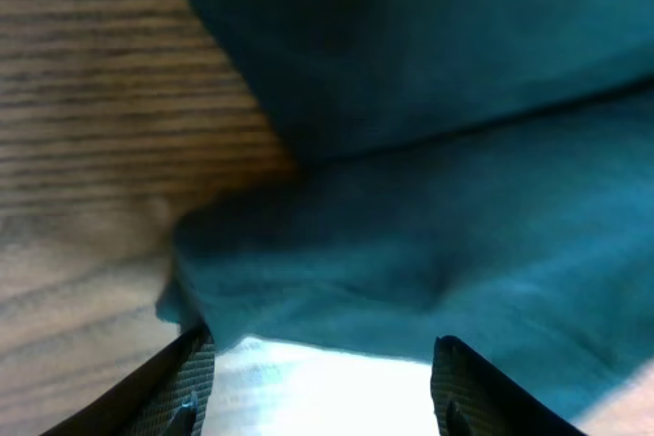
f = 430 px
Q1. The fabric seen at [529, 233]: lateral and vertical shift needed to align the TCP (centimeters)?
A1. right by 4.8 centimeters and up by 2.2 centimeters

